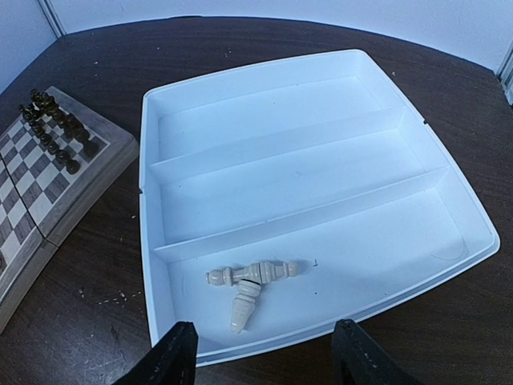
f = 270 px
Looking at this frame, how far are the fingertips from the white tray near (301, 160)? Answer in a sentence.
The white tray near (301, 160) sits 18.7 cm from the gripper's fingertips.
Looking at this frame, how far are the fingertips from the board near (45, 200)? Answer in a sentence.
The board near (45, 200) sits 27.4 cm from the gripper's fingertips.
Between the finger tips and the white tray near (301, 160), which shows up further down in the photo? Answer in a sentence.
The finger tips are further down in the photo.
